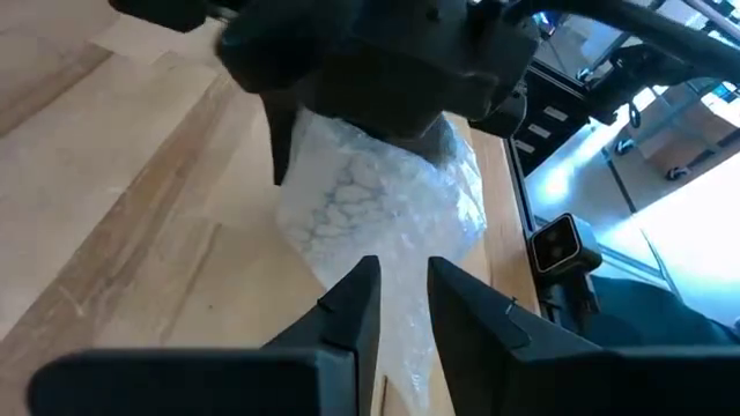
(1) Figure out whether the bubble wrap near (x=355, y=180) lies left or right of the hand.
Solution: left
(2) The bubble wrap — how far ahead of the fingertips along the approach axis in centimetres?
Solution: 6.3
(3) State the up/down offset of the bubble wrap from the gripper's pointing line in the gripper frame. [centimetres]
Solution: up by 1.2
